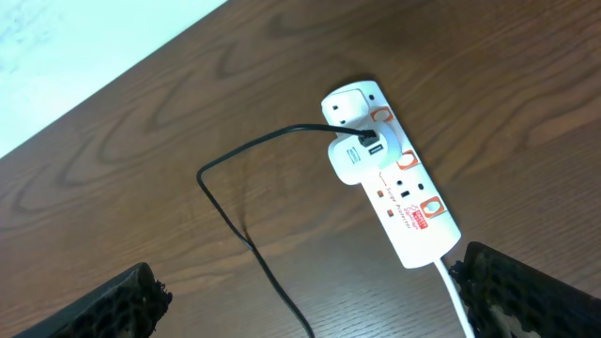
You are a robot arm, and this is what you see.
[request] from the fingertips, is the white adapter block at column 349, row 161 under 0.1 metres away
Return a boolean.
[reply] False
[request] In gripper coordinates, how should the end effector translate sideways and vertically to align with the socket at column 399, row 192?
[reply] Right 0.104 metres and down 0.083 metres
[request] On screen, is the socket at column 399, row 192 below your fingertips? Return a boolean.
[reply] False
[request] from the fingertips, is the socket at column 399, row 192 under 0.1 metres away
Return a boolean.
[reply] False
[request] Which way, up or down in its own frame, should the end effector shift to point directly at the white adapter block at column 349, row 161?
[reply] Down
